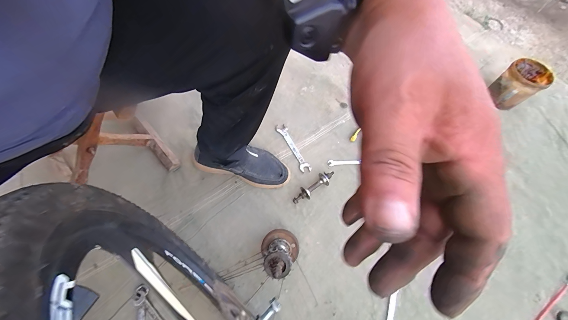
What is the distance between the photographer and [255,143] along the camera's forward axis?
2.359 ft

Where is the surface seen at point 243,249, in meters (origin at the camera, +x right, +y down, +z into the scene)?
(-0.099, 0.219, 0.591)

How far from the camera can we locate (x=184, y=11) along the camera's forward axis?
0.357 metres

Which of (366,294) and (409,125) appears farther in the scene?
(366,294)

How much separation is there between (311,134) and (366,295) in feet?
1.497

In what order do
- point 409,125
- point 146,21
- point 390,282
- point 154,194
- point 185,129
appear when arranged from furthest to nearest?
point 185,129, point 154,194, point 146,21, point 390,282, point 409,125

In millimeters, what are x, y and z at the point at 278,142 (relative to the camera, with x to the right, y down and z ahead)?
(-18, -53, 739)

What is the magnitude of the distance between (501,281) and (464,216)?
70.8cm

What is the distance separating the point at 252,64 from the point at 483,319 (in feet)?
2.413

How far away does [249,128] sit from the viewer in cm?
50.6

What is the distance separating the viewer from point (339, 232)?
620mm

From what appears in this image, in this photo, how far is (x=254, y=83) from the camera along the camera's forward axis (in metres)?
0.379

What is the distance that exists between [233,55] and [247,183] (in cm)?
37.5

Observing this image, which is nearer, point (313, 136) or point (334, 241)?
point (334, 241)

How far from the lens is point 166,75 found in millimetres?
403

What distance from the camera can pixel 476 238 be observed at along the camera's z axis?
0.109m

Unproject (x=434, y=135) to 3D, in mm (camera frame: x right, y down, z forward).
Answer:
(69, -11, 111)

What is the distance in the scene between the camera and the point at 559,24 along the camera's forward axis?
1.059 m

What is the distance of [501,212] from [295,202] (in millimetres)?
549

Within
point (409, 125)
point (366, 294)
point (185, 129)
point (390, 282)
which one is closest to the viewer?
point (409, 125)

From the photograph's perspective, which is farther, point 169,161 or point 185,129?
point 185,129

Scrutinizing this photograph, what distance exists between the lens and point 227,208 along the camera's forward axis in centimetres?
64.4

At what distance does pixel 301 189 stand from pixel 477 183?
0.566 metres
